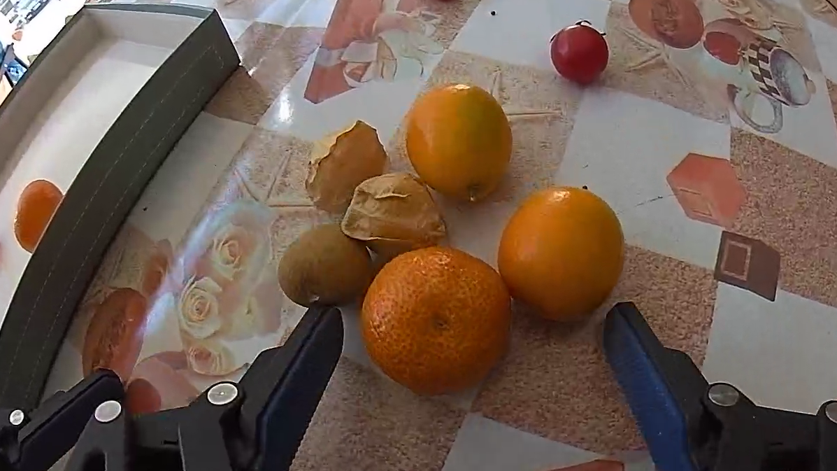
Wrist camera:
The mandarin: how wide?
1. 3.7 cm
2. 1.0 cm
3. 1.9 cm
1. 3.7 cm

